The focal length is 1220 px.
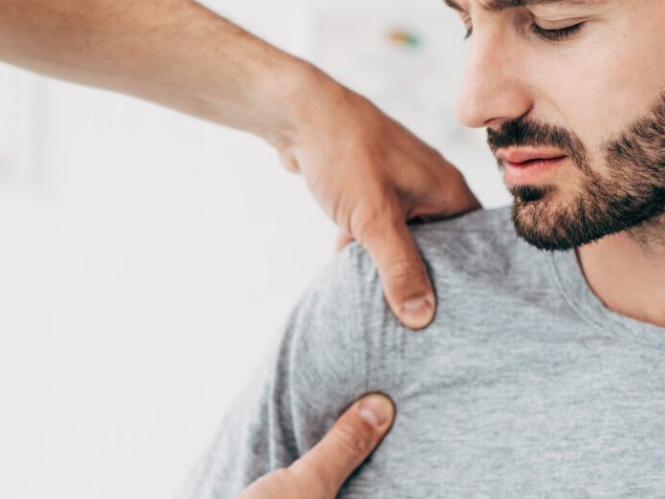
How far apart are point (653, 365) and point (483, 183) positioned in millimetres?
1745

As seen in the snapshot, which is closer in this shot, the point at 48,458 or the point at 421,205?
the point at 421,205

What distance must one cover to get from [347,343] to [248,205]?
5.14ft

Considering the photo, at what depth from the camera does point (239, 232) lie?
9.24ft

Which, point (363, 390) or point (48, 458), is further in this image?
point (48, 458)

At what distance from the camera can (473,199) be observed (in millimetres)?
1424

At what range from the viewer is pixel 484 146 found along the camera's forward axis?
2.90 metres

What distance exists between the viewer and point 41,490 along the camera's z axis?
2800 millimetres

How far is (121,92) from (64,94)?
4.68 ft

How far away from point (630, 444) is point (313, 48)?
1.73 meters

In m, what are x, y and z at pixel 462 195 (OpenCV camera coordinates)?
(0.14, -0.06, 1.40)

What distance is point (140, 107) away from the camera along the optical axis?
2736 mm

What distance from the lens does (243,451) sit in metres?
1.31

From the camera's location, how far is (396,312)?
1.26 metres

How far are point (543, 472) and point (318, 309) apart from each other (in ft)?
0.90

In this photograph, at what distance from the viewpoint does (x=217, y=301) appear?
283 cm

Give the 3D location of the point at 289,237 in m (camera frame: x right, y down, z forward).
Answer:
(-0.10, -0.03, 2.84)

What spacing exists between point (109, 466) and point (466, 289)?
5.71 ft

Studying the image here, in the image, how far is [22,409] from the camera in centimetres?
277

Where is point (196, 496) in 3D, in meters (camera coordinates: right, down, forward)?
(-0.15, 0.28, 1.38)

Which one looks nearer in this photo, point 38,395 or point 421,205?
point 421,205
